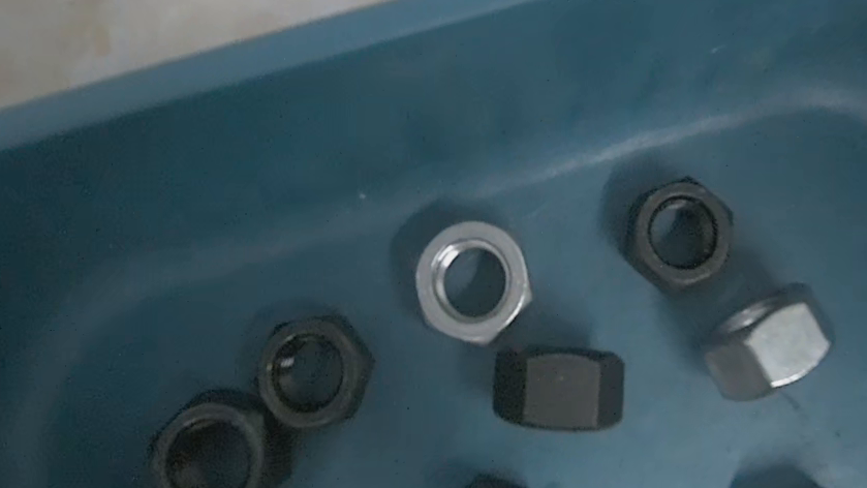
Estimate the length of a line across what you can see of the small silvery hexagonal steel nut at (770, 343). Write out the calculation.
True size: about 2.3 cm
Opposite edges: (710, 372), (819, 320)
Size in the image = sqrt((819 - 710)^2 + (372 - 320)^2) = 121 px
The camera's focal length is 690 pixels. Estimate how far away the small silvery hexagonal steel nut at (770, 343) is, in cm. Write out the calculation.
Distance from the camera = focal length * true size / size in the image = 690 * 2.3 / 121 = 13.1 cm
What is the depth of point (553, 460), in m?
0.147
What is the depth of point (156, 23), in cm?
15.7
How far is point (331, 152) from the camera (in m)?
0.127
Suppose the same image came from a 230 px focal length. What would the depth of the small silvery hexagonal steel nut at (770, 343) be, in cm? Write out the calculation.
Distance from the camera = focal length * true size / size in the image = 230 * 2.3 / 121 = 4.4 cm
